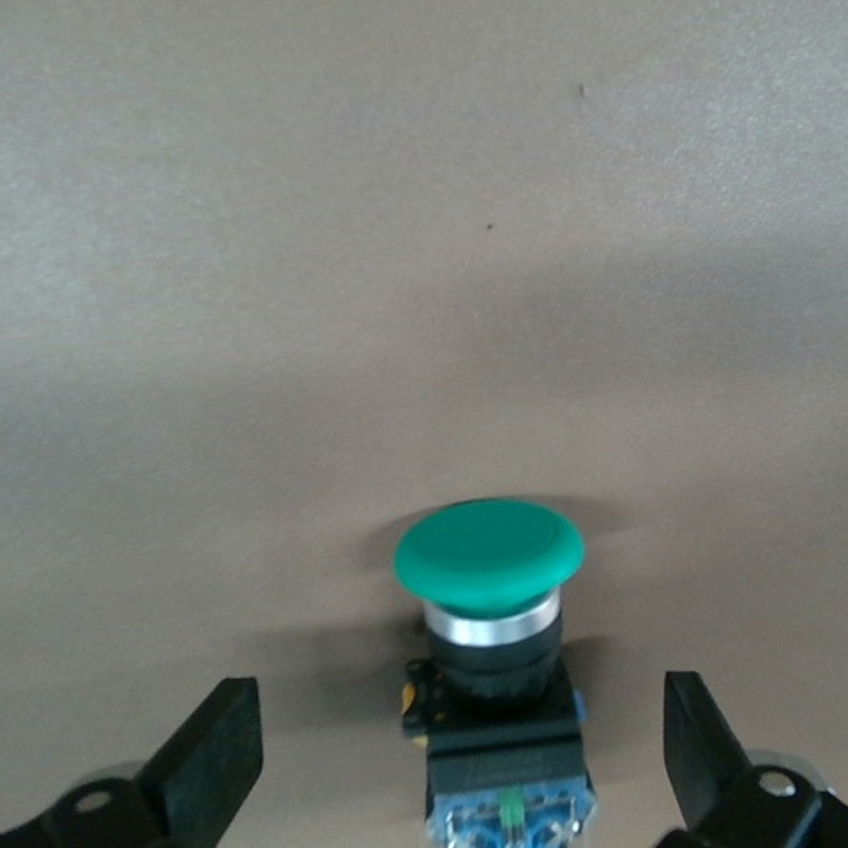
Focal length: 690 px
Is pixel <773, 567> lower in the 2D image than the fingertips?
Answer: no
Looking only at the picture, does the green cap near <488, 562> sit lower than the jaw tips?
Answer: no
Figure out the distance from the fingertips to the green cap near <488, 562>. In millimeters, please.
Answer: 47
